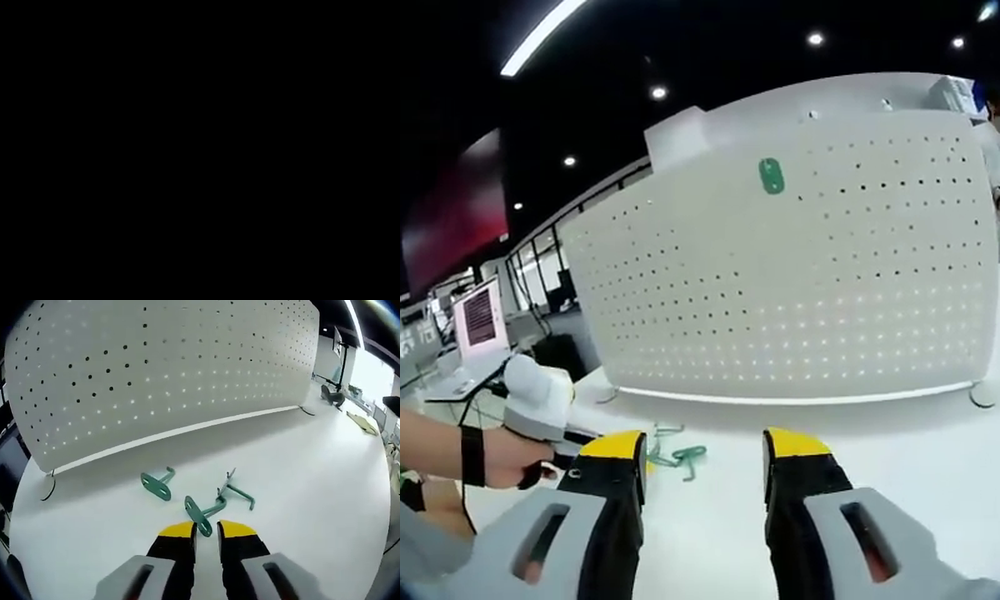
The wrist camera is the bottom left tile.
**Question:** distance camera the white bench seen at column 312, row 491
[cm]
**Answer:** 15.3

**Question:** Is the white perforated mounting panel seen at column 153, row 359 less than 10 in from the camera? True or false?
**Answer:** true

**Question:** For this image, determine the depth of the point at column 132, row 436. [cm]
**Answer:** 21.3

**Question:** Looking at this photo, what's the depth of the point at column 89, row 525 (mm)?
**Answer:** 117

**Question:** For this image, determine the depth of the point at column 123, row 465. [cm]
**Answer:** 19.0

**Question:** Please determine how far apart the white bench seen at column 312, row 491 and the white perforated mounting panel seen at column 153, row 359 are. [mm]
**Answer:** 280

